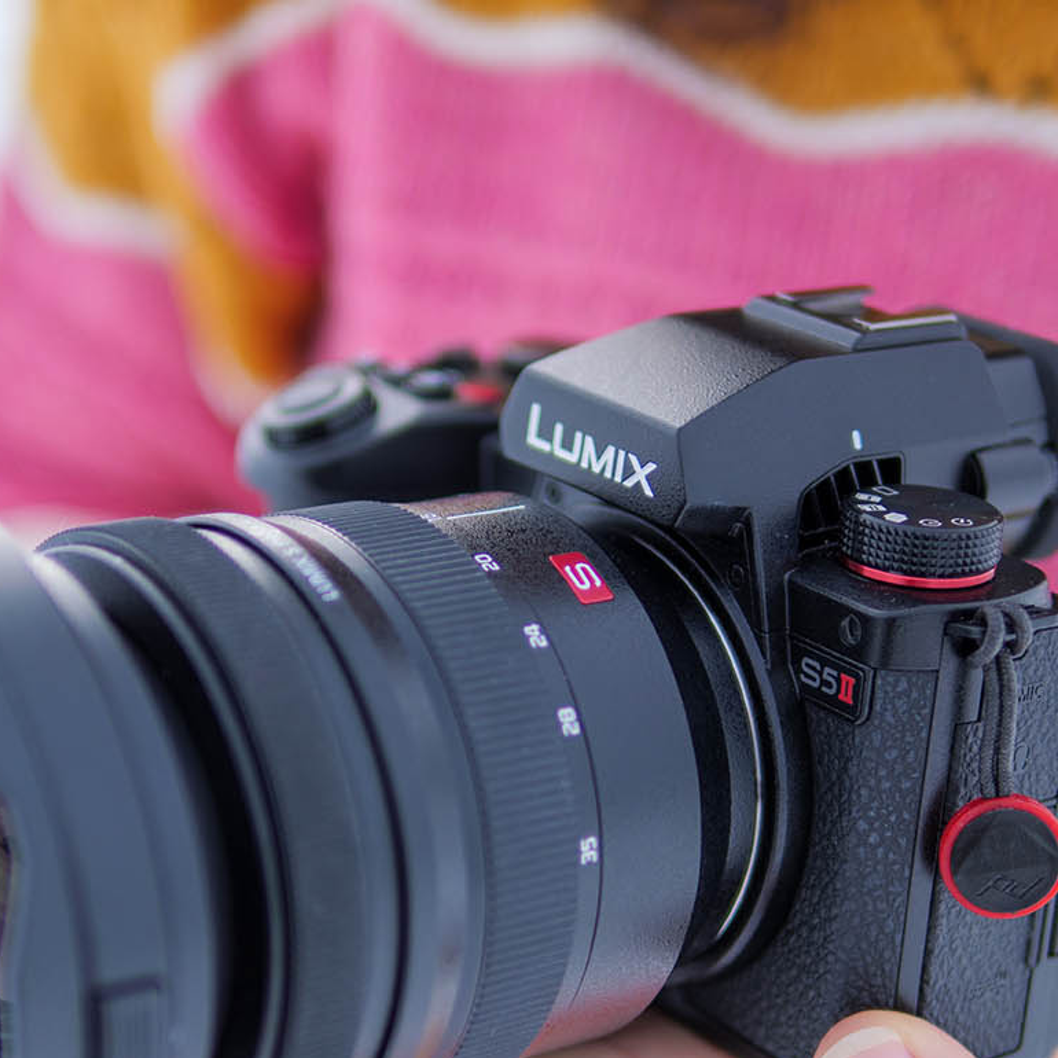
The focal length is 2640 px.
distance from camera to the wide angle zoom lens at column 425, row 789?
A. 0.36 m B. 0.50 m C. 0.70 m
A
Judging from the image, how far is the camera at column 384, row 774 from pixel column 847, row 467?
A. 0.05 m B. 0.17 m C. 0.09 m D. 0.32 m
C
Distance to pixel column 856, row 4 exceeds distance to the focus ring at column 498, row 774 by how much?
A. 0.21 m B. 0.05 m C. 0.13 m D. 0.08 m
D
